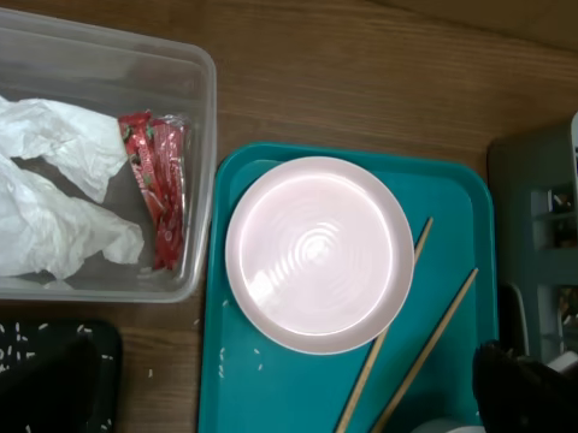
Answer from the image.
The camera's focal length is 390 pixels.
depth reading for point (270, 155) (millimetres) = 387
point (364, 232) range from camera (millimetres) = 398
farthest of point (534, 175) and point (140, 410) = point (534, 175)
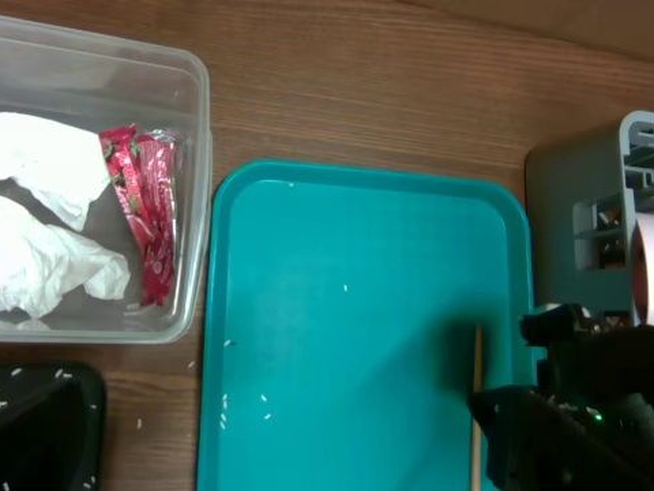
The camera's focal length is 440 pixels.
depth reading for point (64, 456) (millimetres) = 84
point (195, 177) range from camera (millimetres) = 267
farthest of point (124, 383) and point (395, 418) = point (395, 418)
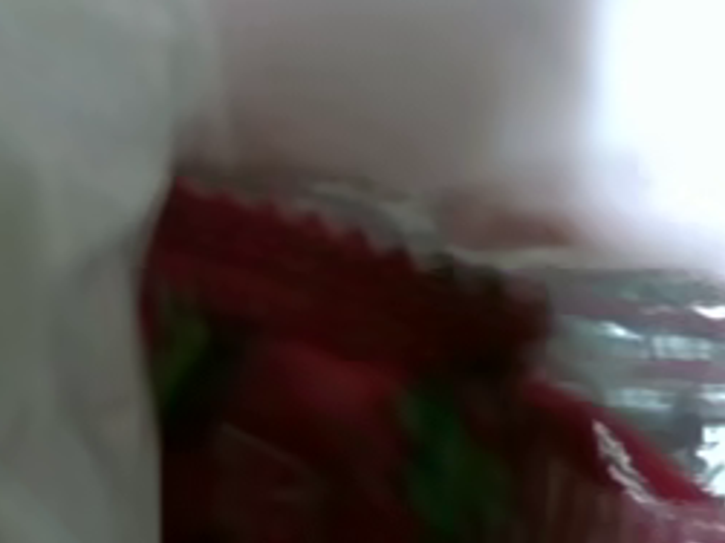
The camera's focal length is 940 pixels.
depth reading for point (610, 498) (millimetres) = 64
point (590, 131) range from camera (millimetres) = 78
